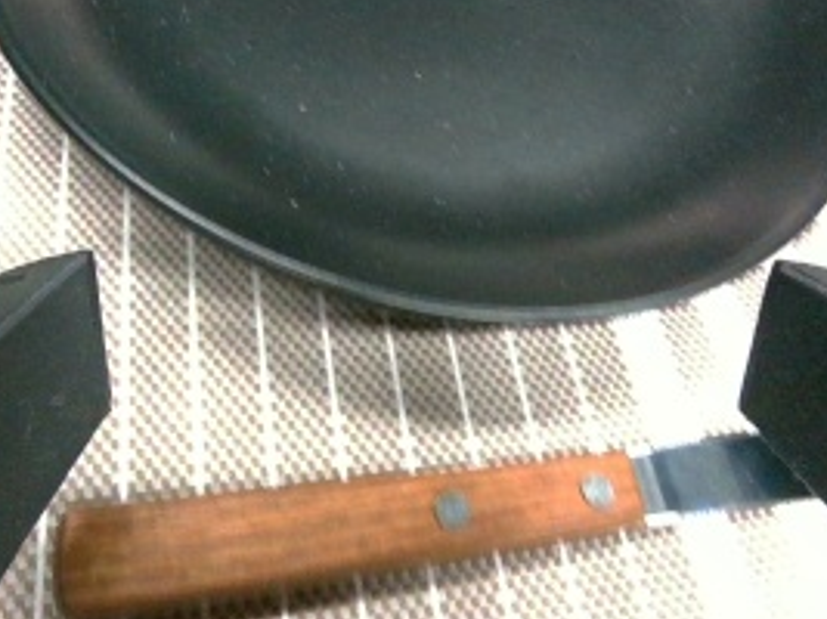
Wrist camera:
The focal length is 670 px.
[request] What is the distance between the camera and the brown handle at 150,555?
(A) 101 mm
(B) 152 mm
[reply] (A) 101 mm
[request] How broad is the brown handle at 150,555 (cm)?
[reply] 1.4 cm
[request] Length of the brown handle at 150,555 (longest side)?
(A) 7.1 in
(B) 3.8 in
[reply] (B) 3.8 in
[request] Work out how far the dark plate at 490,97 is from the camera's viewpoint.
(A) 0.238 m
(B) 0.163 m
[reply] (B) 0.163 m
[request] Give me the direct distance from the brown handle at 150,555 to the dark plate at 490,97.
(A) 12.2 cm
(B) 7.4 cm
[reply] (A) 12.2 cm
